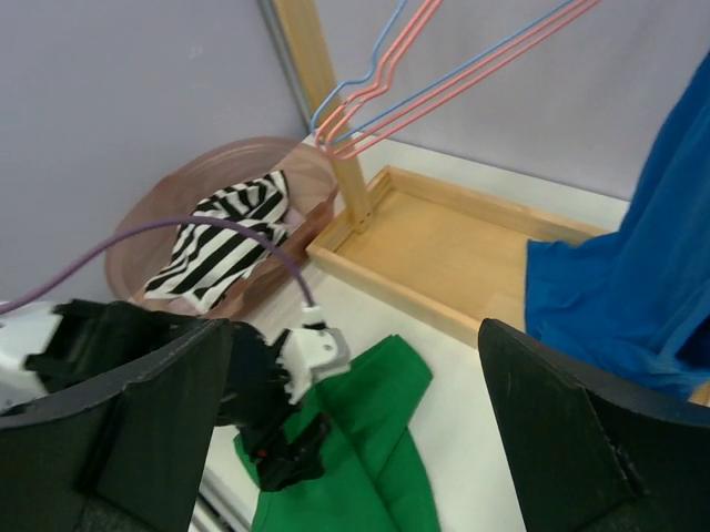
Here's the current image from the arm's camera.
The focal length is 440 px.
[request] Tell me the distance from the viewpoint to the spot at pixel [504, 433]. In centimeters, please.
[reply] Roughly 12.4 cm.
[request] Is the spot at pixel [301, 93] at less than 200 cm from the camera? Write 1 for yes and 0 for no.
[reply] 1
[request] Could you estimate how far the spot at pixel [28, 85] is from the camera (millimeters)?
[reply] Maybe 635 mm.
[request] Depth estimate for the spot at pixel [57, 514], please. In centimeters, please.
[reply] Roughly 6.6 cm from the viewpoint.
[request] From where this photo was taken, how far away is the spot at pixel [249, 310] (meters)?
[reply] Looks like 0.718 m.
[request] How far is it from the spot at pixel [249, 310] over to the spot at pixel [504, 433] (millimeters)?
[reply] 634 mm or so.
